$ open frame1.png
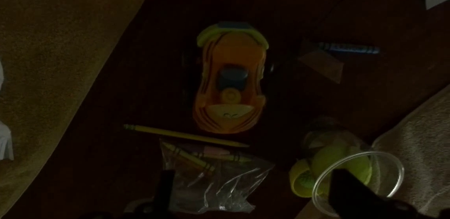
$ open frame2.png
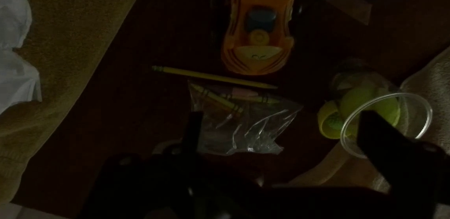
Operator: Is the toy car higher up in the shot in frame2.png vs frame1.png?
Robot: yes
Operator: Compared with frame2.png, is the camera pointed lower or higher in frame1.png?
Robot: higher
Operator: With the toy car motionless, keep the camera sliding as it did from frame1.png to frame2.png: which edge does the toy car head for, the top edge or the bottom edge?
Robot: the top edge
